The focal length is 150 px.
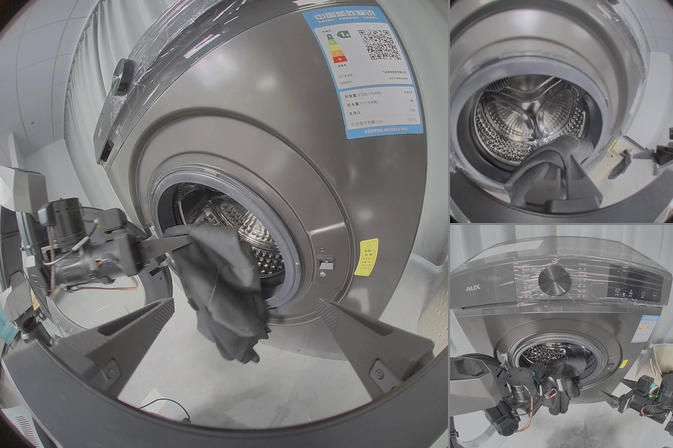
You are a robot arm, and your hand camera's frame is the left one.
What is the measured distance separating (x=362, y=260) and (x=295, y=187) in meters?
0.11

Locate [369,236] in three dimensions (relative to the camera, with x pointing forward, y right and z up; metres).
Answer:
(0.106, 0.139, -0.012)

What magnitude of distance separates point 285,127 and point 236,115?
4.7cm

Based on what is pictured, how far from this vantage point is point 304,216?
0.15 metres

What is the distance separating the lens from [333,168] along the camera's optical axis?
0.10m

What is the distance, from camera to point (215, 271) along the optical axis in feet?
0.78

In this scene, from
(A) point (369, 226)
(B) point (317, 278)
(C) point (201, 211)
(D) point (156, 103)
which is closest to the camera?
(A) point (369, 226)

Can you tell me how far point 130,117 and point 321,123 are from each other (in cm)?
25.9

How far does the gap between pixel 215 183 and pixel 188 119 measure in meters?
0.08

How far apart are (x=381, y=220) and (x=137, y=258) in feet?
0.86

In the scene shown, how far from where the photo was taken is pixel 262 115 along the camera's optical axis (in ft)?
0.36

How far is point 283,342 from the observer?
14.19 inches

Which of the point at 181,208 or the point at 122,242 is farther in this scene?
the point at 181,208

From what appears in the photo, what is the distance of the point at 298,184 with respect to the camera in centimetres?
13.0

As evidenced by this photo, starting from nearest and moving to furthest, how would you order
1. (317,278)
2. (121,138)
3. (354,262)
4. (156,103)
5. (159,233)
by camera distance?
(354,262) < (156,103) < (317,278) < (121,138) < (159,233)

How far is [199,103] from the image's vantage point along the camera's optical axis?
0.426 feet

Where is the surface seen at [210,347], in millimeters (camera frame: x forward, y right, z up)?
(531, -70, -521)

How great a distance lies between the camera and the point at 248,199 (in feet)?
0.55

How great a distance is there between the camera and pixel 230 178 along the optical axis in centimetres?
16.8

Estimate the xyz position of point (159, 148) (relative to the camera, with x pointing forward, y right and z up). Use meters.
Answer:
(0.209, -0.099, 0.113)

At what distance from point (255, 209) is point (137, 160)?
0.24 meters

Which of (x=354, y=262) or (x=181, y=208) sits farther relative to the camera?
(x=181, y=208)

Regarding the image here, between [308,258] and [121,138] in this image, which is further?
[121,138]
